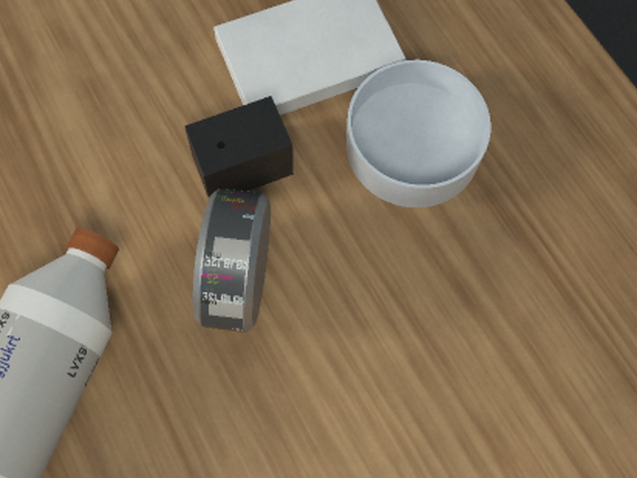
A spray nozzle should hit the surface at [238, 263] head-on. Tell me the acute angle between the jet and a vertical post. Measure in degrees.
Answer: 20
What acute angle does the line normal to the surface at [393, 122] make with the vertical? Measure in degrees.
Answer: 0
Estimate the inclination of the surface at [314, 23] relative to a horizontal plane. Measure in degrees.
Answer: 0
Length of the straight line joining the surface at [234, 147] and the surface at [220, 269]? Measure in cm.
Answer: 10
